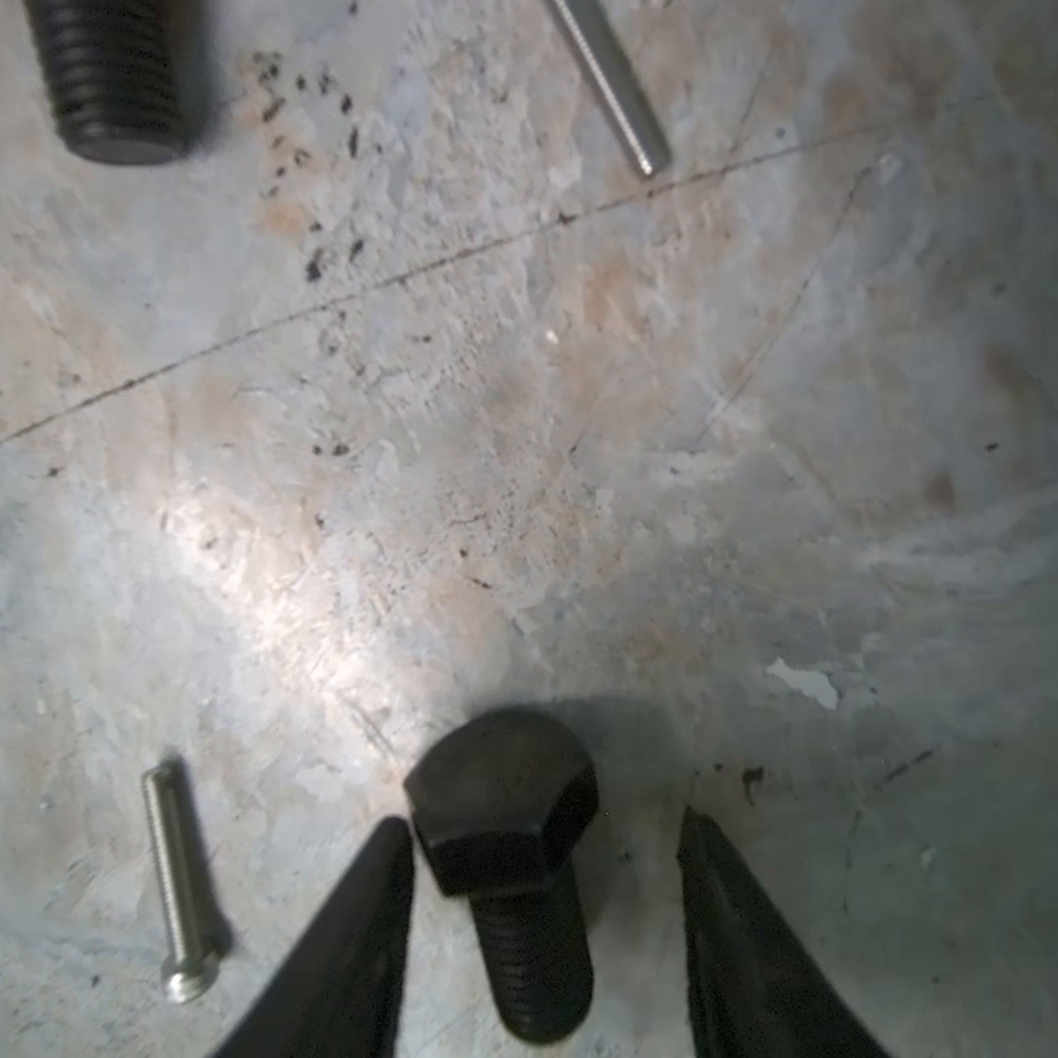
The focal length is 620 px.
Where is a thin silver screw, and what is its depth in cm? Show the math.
Position in the image: (188, 972)
Edges: (169, 761), (194, 998)
Span in the image = sqrt((194 - 169)^2 + (998 - 761)^2) = 238 px
Physical span ≈ 4.0 cm
Depth = focal length * physical span / span in the image = 620 * 4.0 / 238 = 10.4 cm
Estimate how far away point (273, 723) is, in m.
0.10
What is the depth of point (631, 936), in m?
0.10
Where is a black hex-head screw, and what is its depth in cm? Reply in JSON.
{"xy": [506, 792], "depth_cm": 8.4}
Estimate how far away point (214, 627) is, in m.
0.10
